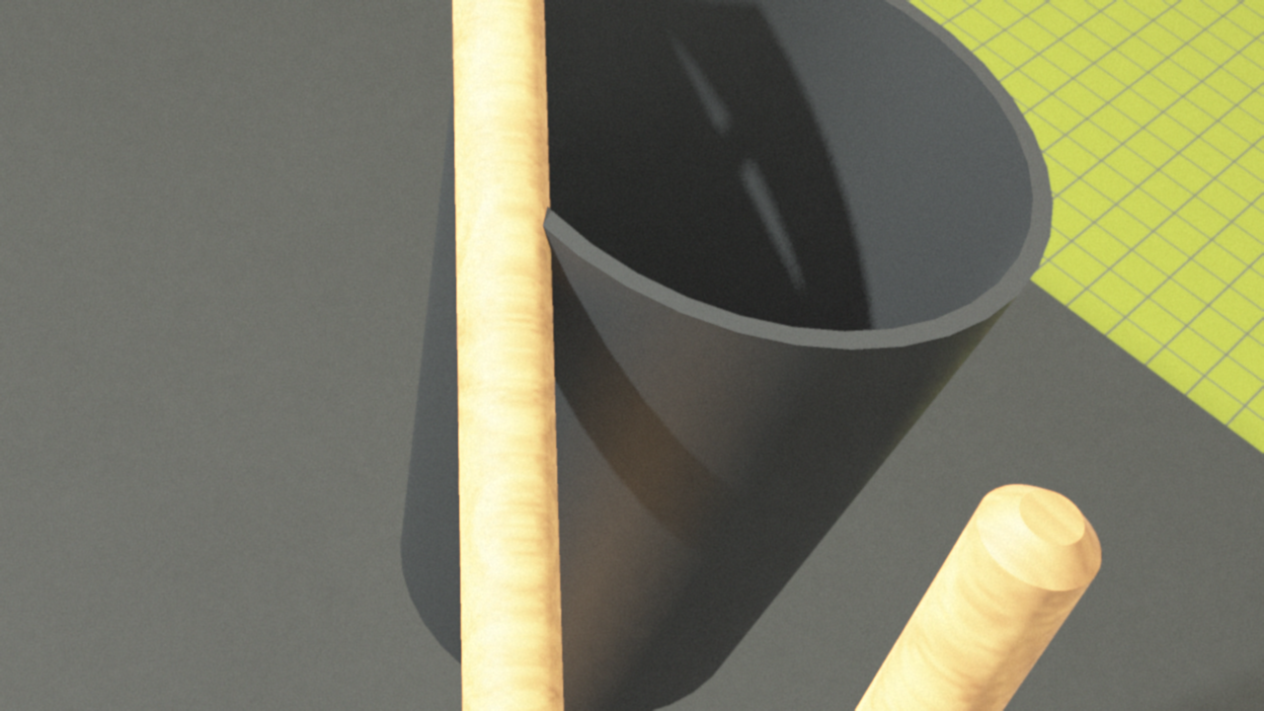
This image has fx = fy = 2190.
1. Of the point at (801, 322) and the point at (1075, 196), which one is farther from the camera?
The point at (1075, 196).
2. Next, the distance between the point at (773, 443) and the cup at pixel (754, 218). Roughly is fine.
7 centimeters.
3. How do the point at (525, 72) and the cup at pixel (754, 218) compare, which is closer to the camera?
The point at (525, 72).
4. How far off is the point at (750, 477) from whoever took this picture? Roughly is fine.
29 centimeters.
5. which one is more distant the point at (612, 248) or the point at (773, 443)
The point at (612, 248).
